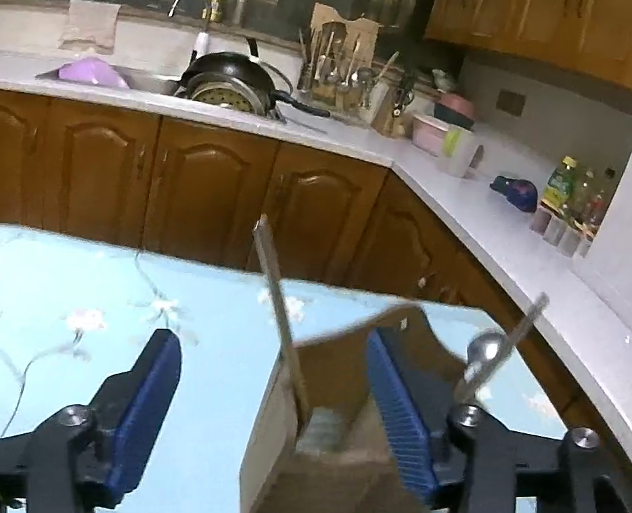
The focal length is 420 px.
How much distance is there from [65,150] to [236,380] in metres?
1.036

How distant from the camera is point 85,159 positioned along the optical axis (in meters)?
1.085

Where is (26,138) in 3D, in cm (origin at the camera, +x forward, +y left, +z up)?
(100.2, 86.6, 35.0)

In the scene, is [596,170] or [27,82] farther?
[596,170]

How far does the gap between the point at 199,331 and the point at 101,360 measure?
0.379 ft

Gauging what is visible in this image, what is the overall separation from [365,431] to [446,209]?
78.8 cm

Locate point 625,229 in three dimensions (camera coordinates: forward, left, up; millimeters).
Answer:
(769, -721, 47)

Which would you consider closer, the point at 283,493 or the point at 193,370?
the point at 283,493

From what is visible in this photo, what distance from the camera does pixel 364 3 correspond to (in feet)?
5.350

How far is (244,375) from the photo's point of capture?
40.3 cm

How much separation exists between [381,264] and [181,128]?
0.711 metres

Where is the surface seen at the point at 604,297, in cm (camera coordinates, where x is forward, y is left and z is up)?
(80.3, -67.8, -10.4)

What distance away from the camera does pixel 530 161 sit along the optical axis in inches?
54.58

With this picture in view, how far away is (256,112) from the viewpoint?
1210mm

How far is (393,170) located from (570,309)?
726 mm

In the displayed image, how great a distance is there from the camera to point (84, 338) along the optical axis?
361 mm

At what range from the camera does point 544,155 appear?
4.332 ft

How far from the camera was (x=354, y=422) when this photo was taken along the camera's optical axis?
0.936ft

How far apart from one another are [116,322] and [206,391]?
4.84 inches

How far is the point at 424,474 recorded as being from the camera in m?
0.073

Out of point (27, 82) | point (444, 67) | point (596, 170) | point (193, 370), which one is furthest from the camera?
point (444, 67)

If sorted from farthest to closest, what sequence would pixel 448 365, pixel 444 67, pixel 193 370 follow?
pixel 444 67
pixel 193 370
pixel 448 365

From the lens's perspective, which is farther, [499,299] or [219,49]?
[219,49]
